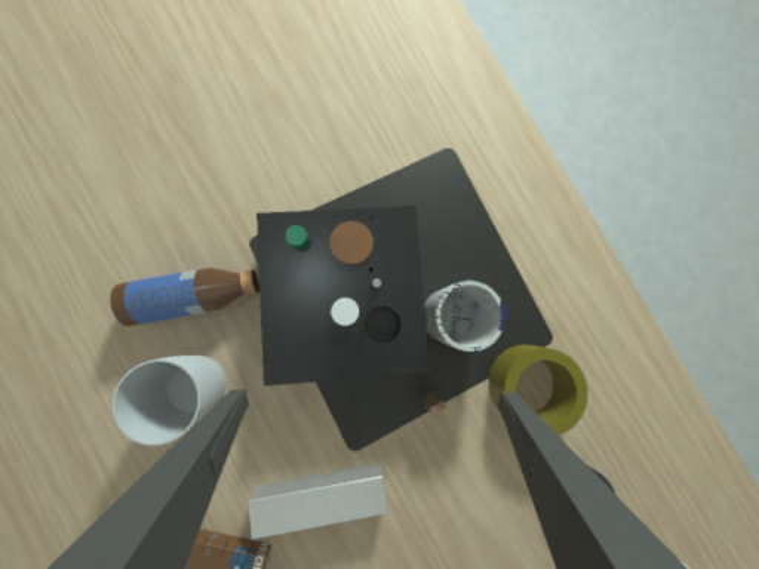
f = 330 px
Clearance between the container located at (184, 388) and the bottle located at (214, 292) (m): 0.046
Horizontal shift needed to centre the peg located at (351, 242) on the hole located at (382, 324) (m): 0.099
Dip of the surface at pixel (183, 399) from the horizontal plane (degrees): 1
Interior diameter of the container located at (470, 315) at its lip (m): 0.067
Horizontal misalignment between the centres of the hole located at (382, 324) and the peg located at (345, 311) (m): 0.044
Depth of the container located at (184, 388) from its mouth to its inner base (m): 0.082
